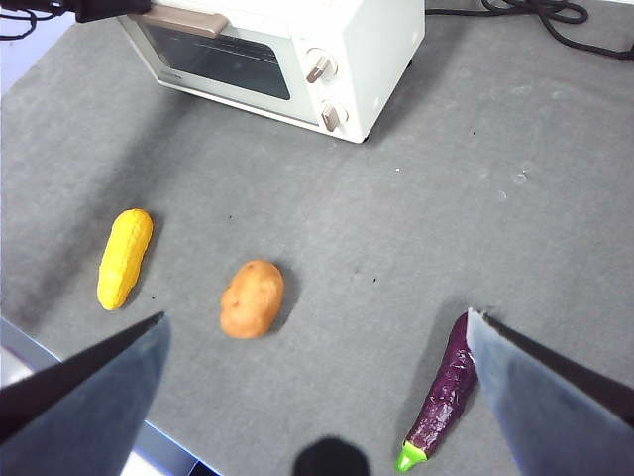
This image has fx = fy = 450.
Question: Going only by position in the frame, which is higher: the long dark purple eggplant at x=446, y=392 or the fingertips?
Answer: The fingertips.

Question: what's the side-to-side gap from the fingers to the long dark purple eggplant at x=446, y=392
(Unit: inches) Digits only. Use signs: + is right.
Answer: 4.5

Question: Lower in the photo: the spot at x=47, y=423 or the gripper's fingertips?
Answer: The spot at x=47, y=423.

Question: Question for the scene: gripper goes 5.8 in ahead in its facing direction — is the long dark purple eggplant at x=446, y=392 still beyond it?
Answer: Yep.

